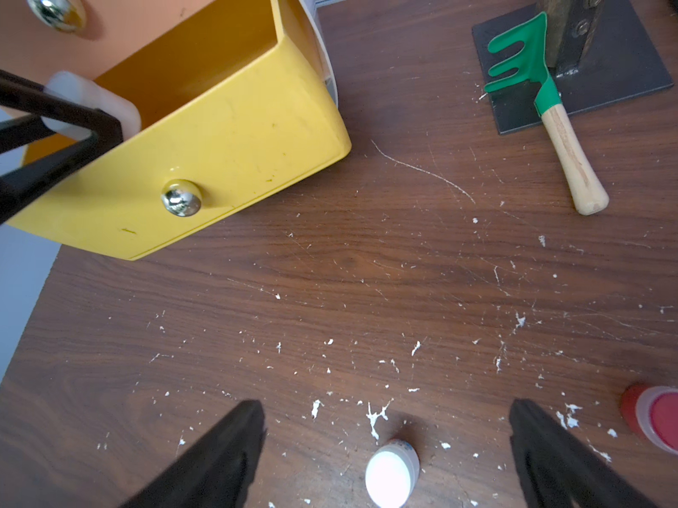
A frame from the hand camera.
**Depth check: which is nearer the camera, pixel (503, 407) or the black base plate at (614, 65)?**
pixel (503, 407)

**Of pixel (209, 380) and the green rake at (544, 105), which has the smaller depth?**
the green rake at (544, 105)

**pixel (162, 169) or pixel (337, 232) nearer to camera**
pixel (162, 169)

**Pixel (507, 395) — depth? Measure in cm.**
20.6 centimetres

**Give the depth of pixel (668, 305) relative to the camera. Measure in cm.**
18.0 centimetres

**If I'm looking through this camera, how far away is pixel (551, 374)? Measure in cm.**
19.8 centimetres

